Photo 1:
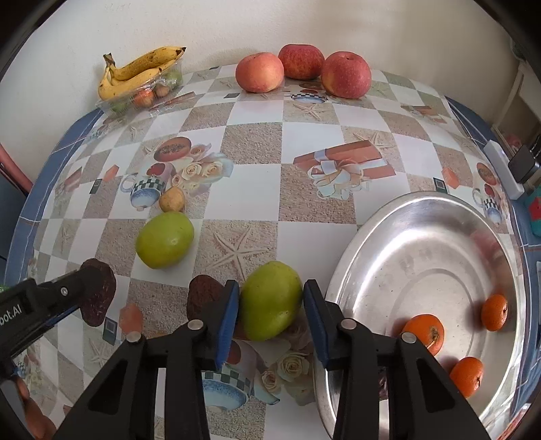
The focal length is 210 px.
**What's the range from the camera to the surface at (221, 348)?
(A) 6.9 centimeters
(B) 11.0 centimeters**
(A) 6.9 centimeters

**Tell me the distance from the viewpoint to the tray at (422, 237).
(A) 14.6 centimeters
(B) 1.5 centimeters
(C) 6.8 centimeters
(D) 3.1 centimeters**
(A) 14.6 centimeters

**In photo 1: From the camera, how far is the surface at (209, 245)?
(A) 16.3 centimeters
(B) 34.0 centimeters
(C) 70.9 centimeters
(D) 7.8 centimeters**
(A) 16.3 centimeters

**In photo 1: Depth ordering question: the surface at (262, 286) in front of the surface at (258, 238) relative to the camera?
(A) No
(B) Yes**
(B) Yes

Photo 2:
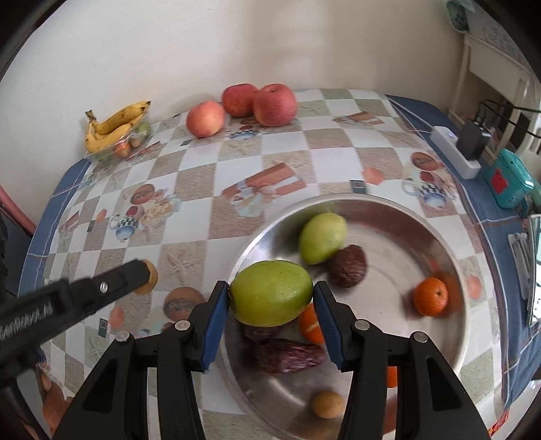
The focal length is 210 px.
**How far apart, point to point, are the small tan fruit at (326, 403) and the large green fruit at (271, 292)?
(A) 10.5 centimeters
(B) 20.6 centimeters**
(A) 10.5 centimeters

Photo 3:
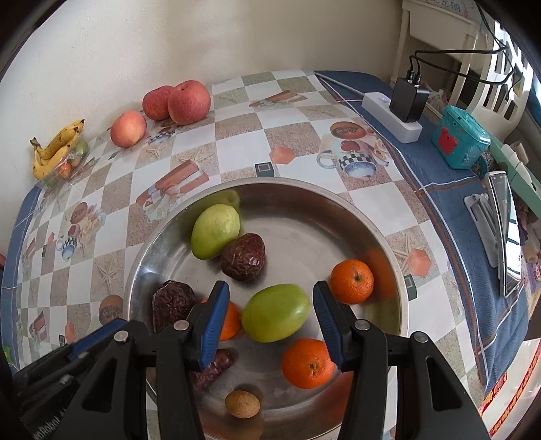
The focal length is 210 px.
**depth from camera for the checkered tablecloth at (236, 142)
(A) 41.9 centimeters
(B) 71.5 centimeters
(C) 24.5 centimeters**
(C) 24.5 centimeters

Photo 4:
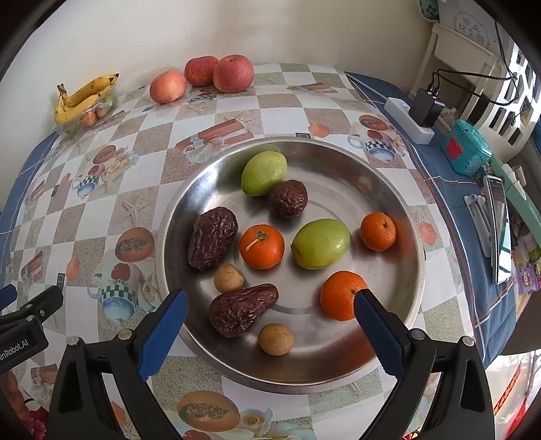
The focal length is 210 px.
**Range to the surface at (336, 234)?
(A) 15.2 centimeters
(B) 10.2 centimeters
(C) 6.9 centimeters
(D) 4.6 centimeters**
(A) 15.2 centimeters

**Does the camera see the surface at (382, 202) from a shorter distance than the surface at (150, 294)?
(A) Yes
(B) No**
(B) No

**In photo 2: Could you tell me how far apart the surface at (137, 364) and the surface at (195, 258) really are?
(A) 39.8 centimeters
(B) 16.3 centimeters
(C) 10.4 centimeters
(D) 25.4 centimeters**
(B) 16.3 centimeters

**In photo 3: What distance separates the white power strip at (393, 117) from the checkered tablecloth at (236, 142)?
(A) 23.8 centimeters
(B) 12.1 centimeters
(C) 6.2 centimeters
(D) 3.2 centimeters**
(A) 23.8 centimeters

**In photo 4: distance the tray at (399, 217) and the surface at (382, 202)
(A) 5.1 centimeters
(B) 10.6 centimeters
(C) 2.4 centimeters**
(C) 2.4 centimeters

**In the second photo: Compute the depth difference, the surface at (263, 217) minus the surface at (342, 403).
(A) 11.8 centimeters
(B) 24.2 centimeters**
(A) 11.8 centimeters

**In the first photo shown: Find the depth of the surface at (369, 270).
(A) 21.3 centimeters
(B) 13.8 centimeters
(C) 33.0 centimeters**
(B) 13.8 centimeters

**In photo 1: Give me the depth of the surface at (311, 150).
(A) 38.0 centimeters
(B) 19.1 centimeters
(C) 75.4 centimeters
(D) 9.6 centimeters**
(B) 19.1 centimeters

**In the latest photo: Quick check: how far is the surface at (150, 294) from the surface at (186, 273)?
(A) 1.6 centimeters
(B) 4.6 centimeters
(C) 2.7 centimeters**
(B) 4.6 centimeters

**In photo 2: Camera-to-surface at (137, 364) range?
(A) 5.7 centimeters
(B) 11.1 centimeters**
(A) 5.7 centimeters

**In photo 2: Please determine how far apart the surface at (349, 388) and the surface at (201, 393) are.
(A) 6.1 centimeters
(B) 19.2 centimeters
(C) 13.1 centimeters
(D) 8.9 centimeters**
(C) 13.1 centimeters

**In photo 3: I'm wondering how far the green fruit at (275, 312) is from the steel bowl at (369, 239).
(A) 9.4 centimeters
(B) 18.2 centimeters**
(A) 9.4 centimeters

